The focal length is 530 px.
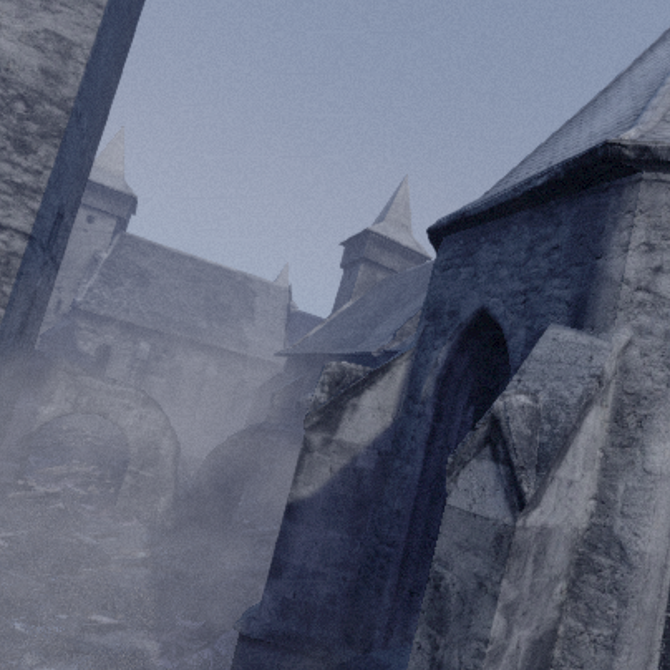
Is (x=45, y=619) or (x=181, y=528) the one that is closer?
(x=45, y=619)

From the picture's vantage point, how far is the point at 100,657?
8.50 meters

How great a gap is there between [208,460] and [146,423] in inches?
95.6

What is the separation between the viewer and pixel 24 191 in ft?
30.9

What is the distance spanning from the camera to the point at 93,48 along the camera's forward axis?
9980 millimetres

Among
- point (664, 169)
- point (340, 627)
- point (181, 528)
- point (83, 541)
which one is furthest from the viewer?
point (181, 528)

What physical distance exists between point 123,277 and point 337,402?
33.9m

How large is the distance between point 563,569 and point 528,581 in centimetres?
56

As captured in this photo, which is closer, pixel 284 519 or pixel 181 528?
pixel 284 519

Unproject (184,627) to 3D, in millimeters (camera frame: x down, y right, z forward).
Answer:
(5915, -2972, 10662)

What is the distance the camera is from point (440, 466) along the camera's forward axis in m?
5.71

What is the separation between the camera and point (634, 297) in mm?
3903

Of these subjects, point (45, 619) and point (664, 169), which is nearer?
point (664, 169)

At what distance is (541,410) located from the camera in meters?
3.50

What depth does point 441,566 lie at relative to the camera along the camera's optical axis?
3.25 meters

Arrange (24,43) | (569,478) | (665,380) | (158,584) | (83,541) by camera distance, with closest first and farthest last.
(569,478)
(665,380)
(24,43)
(158,584)
(83,541)

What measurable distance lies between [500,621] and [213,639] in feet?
27.8

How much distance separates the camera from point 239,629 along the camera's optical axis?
606 centimetres

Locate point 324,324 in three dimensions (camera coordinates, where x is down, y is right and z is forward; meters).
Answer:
(-0.49, -0.47, 30.52)

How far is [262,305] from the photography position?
40781 mm

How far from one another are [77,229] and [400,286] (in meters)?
23.2

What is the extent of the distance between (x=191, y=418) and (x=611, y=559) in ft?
114

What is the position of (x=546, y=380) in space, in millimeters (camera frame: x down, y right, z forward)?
(346, 1575, 3769)
